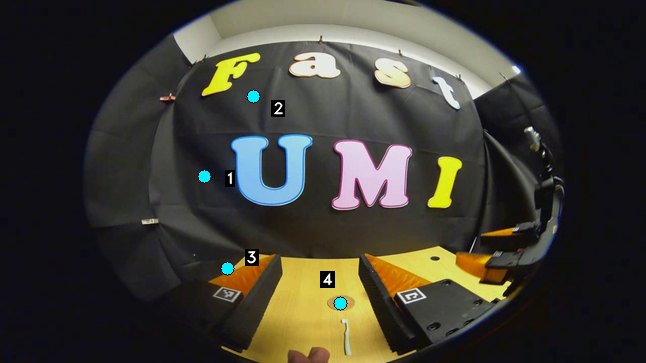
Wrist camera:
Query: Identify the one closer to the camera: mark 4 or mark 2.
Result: mark 4
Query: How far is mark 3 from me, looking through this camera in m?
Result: 0.596
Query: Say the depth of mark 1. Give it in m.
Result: 0.574
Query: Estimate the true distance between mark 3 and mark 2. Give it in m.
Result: 0.931
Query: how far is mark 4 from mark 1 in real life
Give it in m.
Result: 0.778
